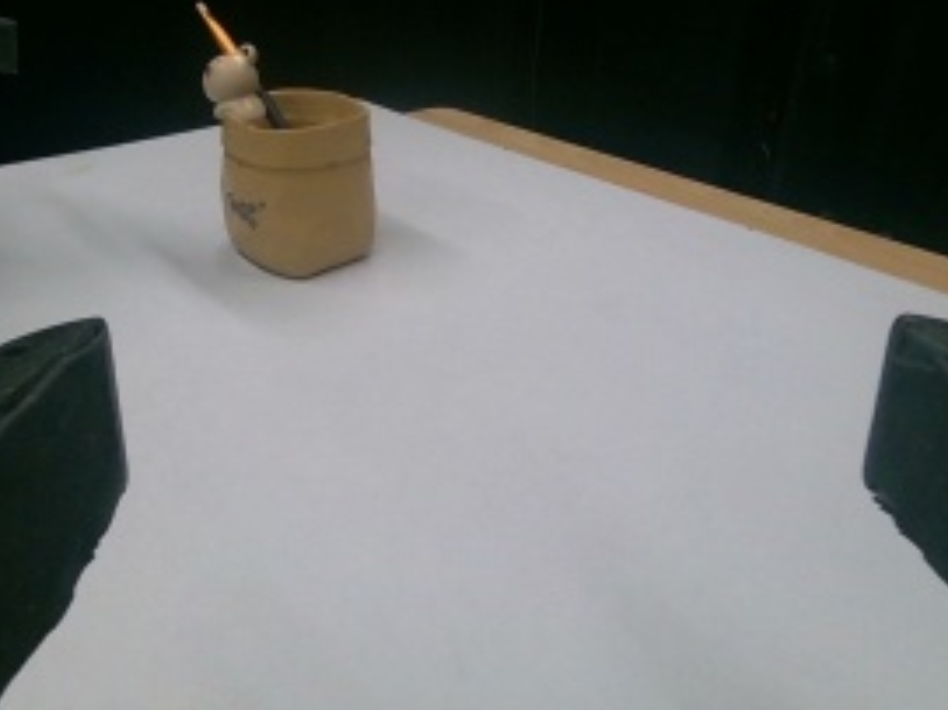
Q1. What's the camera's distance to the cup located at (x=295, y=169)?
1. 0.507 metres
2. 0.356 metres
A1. 2

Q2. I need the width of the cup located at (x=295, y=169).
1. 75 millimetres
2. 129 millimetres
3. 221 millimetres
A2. 1

